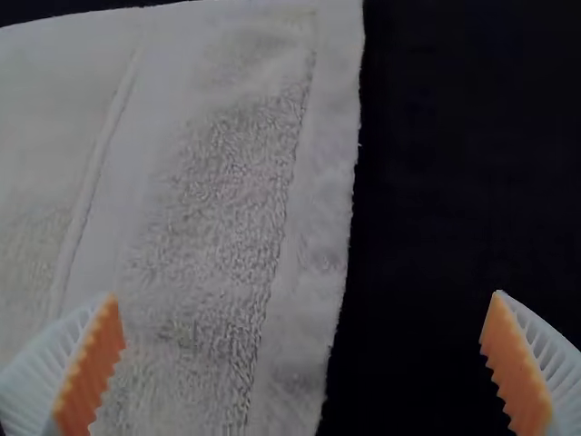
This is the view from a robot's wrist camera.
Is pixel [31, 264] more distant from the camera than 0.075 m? yes
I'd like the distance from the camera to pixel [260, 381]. The camera is separated from pixel [260, 381] by 0.133 m.
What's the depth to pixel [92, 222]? Pixel [92, 222] has a depth from the camera of 0.160 m.
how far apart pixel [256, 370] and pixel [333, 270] The distance separating pixel [256, 370] and pixel [333, 270] is roughly 0.036 m.
